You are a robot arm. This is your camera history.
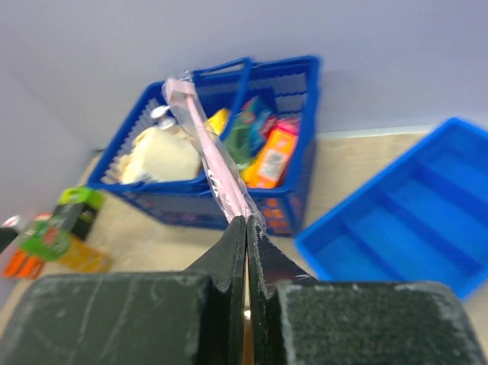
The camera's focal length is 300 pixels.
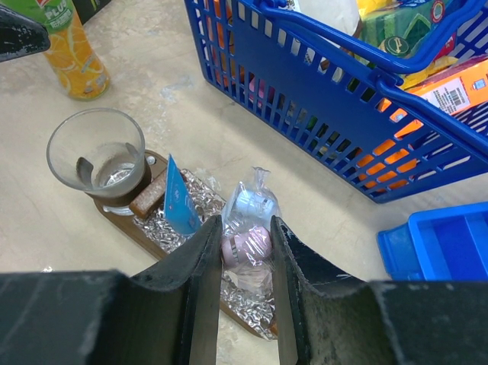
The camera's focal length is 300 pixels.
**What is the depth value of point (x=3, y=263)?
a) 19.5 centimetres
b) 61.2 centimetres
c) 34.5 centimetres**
c) 34.5 centimetres

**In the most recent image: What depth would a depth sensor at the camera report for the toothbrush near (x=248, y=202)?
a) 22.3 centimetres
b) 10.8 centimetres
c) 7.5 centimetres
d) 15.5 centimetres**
d) 15.5 centimetres

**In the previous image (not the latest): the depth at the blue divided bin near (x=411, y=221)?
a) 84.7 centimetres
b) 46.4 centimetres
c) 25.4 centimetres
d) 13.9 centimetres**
b) 46.4 centimetres

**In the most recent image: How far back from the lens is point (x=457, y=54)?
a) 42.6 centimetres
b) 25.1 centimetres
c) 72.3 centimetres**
a) 42.6 centimetres

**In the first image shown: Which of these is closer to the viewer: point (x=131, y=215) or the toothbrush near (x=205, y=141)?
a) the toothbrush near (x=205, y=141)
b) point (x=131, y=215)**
a) the toothbrush near (x=205, y=141)

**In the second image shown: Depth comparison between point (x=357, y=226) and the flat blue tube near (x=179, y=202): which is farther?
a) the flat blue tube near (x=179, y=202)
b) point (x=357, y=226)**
b) point (x=357, y=226)

